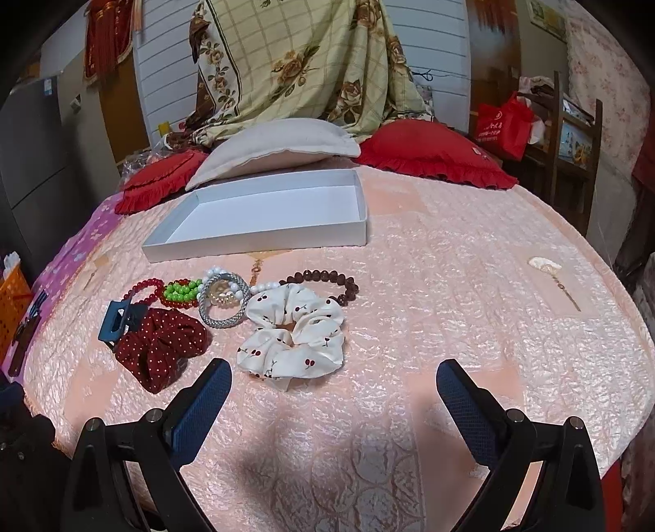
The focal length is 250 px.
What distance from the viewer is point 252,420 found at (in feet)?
0.524

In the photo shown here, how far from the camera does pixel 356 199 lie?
0.396 m

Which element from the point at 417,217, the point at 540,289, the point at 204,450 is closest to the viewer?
the point at 204,450

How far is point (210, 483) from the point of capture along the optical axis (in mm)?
122

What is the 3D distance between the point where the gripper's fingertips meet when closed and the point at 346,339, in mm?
79

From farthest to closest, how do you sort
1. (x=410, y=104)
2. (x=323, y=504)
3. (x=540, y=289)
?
1. (x=410, y=104)
2. (x=540, y=289)
3. (x=323, y=504)

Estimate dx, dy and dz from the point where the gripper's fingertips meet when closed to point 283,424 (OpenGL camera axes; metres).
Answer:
(-0.034, -0.057, -0.028)

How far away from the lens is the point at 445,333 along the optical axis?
20.0cm

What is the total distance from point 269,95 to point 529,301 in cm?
111.5

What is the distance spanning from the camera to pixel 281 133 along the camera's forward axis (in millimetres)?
483

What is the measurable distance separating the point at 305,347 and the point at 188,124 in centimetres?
125.3

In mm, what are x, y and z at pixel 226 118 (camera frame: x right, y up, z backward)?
(-455, 758, -853)

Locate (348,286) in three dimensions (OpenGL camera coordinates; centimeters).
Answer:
(1.9, 0.4, -24.4)

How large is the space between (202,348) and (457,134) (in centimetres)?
68.4

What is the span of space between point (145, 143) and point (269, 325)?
1.541 m

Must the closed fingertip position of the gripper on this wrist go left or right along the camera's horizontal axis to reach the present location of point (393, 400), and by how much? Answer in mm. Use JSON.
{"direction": "right", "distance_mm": 44}

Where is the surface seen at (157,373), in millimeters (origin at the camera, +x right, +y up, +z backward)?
(-146, -70, -170)

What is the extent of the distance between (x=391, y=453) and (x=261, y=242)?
26.1 cm

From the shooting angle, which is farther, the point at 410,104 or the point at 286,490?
the point at 410,104

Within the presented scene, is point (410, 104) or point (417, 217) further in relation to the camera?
point (410, 104)

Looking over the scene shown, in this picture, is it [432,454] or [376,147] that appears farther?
[376,147]

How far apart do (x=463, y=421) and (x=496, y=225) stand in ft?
1.179

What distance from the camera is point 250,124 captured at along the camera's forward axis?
2.708ft

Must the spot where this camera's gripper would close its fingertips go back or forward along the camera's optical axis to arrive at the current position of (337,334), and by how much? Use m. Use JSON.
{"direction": "forward", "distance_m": 0.067}

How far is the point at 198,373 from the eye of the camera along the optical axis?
189 millimetres

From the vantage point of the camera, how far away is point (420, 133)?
0.488m

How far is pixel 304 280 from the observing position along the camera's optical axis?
0.264 metres
